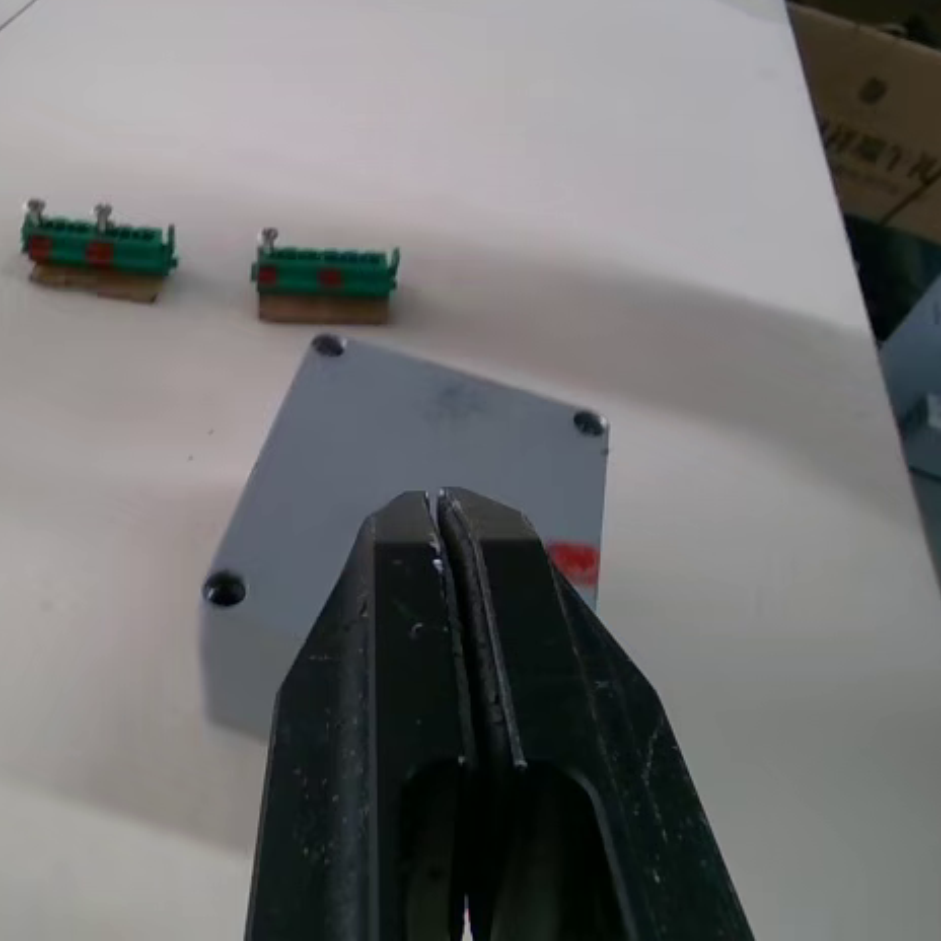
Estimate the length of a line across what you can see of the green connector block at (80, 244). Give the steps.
True size: about 4.7 cm
Opposite edges: (22, 240), (176, 251)
Size in the image = sqrt((176 - 22)^2 + (251 - 240)^2) = 154 px
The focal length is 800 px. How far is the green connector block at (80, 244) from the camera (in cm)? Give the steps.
Depth = focal length * true size / size in the image = 800 * 4.7 / 154 = 24.4 cm
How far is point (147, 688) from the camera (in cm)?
18.1
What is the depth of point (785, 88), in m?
0.438
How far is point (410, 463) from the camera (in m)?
0.167
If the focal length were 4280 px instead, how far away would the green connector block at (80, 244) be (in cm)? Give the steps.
Depth = focal length * true size / size in the image = 4280 * 4.7 / 154 = 130.6 cm
